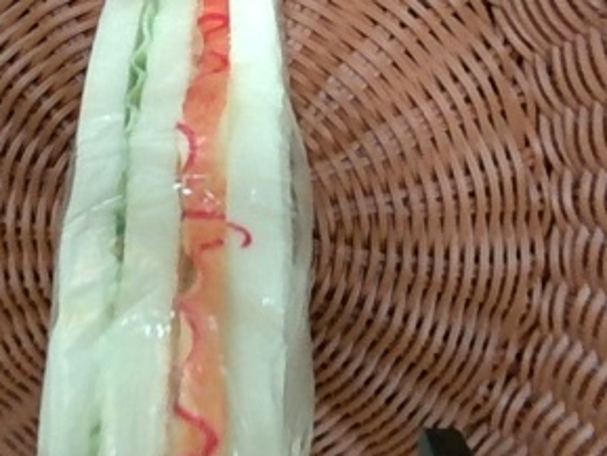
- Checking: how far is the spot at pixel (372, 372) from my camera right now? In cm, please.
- 26.7 cm
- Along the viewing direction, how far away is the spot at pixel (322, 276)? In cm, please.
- 25.8 cm
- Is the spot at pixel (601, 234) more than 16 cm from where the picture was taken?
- Yes
